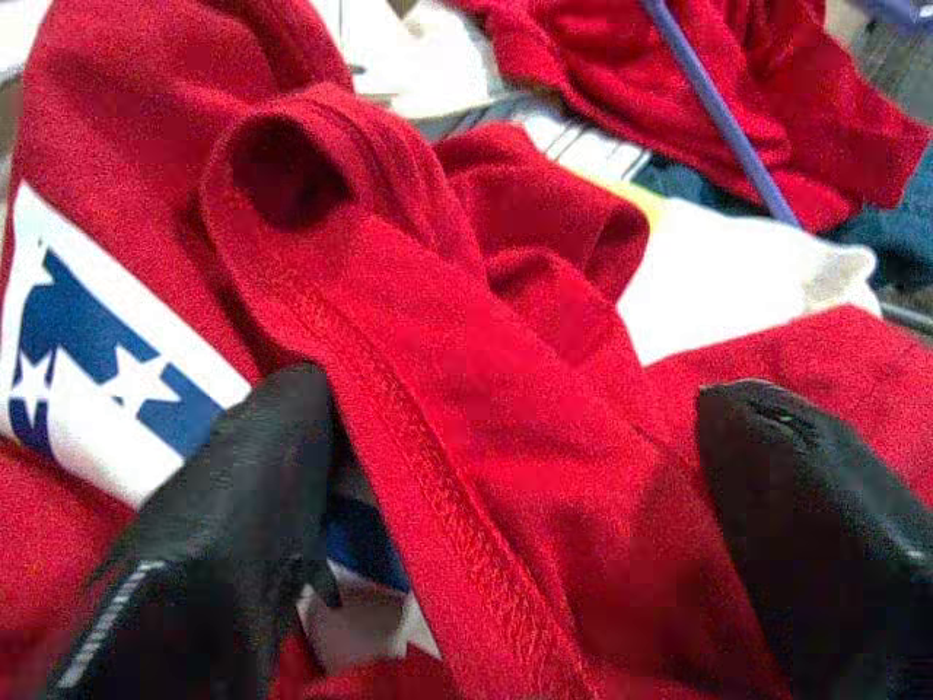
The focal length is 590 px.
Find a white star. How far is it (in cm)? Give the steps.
Position in the image: (137, 382)
Edges: (104, 389), (163, 367)
Size in the image = √((163 - 104)² + (389 - 367)²) = 63 px
Actual size ≈ 1.0 cm
Depth = focal length · actual size / size in the image = 590 · 1.0 / 63 = 9.4 cm
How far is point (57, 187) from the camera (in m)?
0.100
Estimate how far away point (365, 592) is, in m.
0.093
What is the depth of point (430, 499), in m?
0.085
